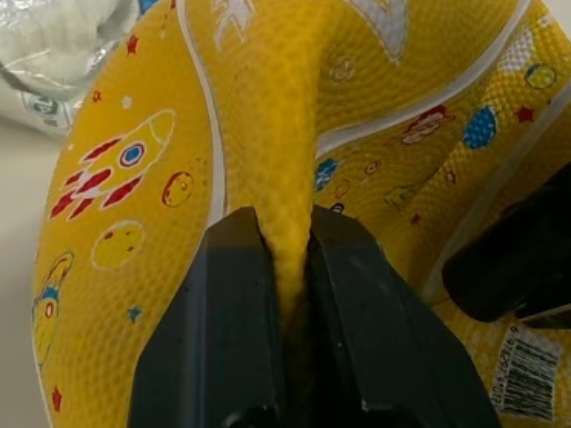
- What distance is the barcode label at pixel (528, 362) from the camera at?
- ~13.9 centimeters
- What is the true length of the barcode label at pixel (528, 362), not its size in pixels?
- ~1.9 centimeters
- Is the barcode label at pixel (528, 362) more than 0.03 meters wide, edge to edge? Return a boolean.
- false
